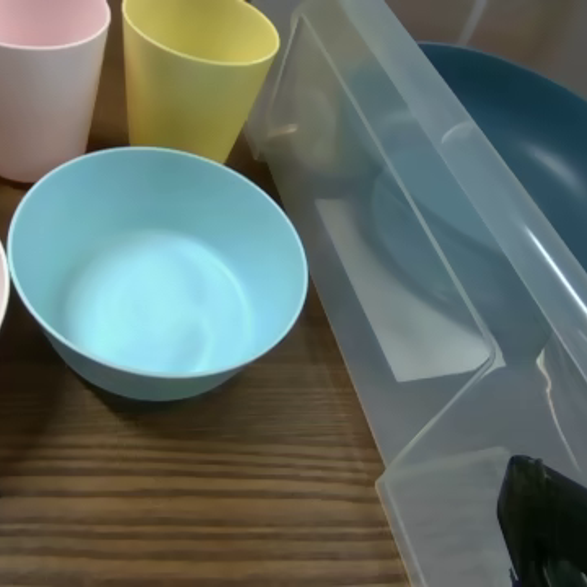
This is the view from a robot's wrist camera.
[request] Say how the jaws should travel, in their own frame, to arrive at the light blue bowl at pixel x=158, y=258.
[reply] Left: 4.5 cm, then down: 2.9 cm, then forward: 17.6 cm
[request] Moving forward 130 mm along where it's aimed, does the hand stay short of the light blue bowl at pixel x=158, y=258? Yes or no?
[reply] Yes
